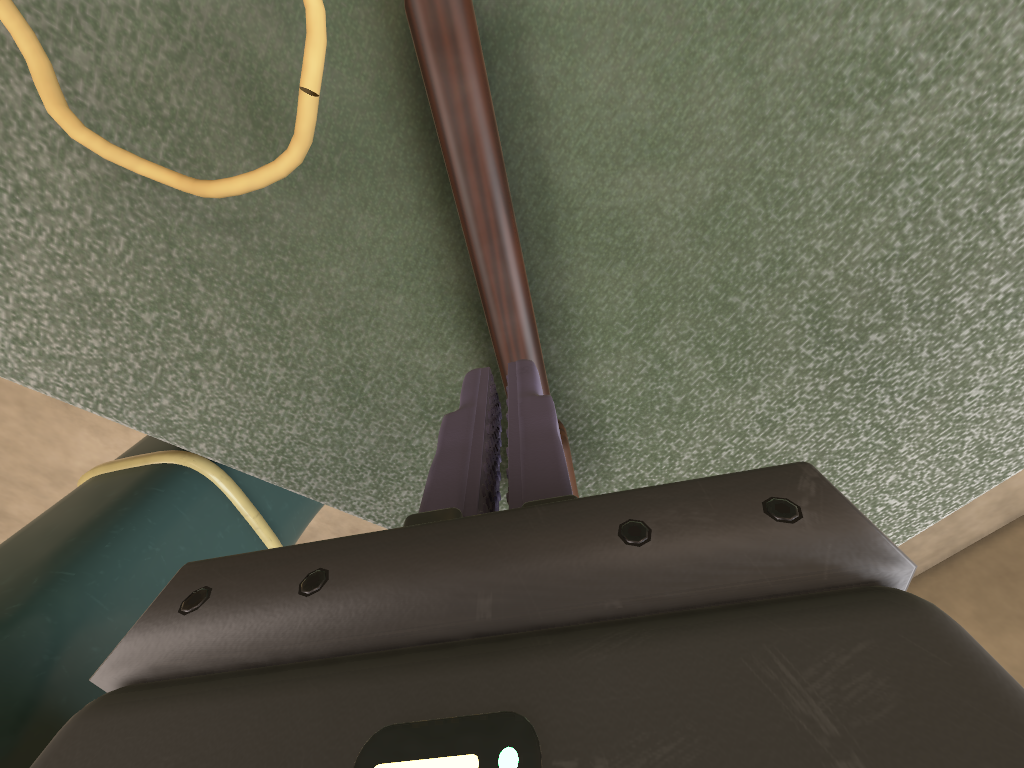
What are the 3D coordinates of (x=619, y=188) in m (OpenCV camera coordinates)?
(0.070, -0.128, 0.253)

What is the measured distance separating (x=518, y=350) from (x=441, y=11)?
18.0 centimetres

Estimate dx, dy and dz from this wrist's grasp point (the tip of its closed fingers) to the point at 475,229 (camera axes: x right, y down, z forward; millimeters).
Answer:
(-19, -94, 80)

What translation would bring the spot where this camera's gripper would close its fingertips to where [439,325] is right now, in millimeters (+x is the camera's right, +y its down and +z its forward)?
(-52, -46, 143)

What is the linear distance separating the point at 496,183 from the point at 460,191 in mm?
21

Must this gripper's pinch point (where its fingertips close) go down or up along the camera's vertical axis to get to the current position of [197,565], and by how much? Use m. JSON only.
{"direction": "down", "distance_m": 0.032}

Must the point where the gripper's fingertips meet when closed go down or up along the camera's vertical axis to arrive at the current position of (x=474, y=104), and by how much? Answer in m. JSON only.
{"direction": "up", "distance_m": 0.147}

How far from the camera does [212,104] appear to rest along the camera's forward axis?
22.8 centimetres

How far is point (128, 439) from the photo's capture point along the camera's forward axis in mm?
1220

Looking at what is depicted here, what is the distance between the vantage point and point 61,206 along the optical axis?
0.253 meters

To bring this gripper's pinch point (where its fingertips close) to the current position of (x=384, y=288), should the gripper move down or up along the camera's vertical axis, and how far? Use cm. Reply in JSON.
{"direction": "up", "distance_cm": 7.0}

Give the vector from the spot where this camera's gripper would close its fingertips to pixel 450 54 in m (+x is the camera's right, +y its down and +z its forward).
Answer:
(-0.028, -0.165, 0.040)

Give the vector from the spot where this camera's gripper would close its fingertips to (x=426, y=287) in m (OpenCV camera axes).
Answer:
(-0.059, -0.071, 0.129)

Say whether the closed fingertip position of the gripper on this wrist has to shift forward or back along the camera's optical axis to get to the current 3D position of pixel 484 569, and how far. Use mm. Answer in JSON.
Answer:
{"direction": "back", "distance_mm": 96}

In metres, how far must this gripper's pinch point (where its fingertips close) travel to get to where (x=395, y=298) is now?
0.169

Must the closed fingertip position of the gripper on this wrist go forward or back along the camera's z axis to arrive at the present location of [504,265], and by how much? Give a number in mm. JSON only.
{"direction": "forward", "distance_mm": 89}

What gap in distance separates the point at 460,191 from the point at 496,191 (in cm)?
2.1

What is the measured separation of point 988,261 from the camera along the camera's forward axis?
27.9cm

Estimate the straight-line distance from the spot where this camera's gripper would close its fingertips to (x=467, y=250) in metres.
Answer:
0.153

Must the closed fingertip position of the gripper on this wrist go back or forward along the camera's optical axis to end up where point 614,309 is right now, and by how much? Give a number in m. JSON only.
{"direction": "forward", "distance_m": 0.139}
